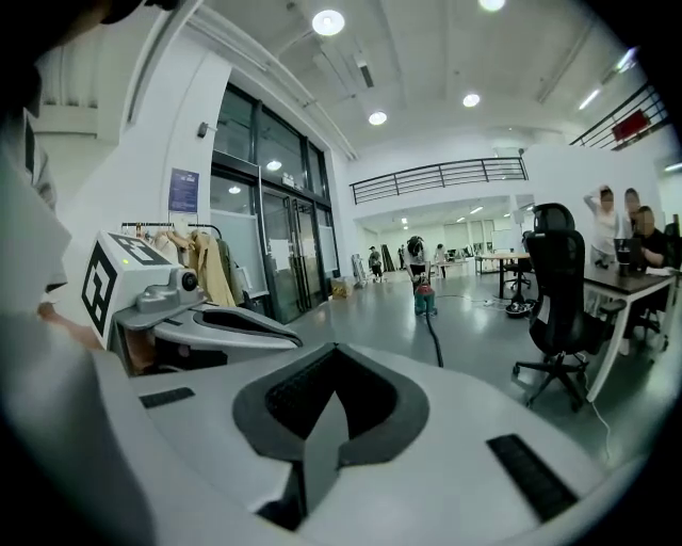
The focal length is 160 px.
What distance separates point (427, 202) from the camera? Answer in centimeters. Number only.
460.6
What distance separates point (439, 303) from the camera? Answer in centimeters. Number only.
272.1
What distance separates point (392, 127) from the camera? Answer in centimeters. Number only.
425.9
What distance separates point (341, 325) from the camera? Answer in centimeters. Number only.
254.8
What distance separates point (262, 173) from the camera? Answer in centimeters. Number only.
242.7
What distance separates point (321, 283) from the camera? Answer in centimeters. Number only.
400.6
